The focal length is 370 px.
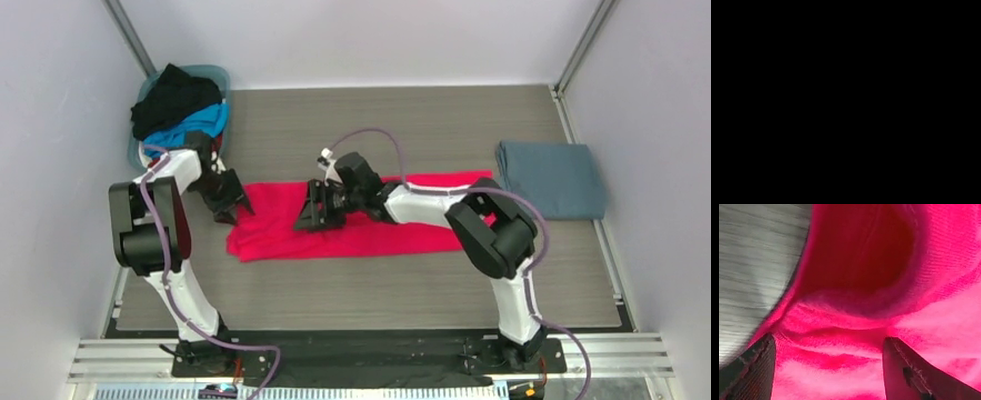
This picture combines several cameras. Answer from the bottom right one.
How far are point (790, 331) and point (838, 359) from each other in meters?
0.03

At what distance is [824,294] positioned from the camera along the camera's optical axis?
0.13 m

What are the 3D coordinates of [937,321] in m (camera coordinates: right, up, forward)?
(0.037, -0.008, 0.159)

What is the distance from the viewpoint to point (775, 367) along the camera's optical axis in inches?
6.04

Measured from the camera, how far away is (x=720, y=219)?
10.4 cm

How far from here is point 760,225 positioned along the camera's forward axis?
10.9 centimetres

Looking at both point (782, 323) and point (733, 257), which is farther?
point (782, 323)

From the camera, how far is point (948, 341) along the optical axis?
172mm

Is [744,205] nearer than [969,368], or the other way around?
[744,205]

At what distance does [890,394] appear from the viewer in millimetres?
125

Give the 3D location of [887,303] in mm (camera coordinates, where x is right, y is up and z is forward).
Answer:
(13, -1, 128)

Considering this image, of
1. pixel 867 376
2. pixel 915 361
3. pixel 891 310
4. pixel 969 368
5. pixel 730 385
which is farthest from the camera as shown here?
pixel 969 368

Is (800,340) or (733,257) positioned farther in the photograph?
(800,340)

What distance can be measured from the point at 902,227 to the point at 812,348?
2.37 inches

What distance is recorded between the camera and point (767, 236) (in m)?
0.11

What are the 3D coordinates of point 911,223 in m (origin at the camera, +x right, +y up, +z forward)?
(0.018, 0.023, 0.107)

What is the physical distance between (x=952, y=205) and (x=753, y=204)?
0.06 meters

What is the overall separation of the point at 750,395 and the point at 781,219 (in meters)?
0.05

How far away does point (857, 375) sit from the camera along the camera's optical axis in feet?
0.56

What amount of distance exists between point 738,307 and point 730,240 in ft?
0.10

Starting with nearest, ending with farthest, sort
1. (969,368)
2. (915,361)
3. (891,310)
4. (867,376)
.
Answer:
(915,361) → (891,310) → (867,376) → (969,368)

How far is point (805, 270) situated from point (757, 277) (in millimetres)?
17

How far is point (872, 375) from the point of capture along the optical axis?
0.571ft
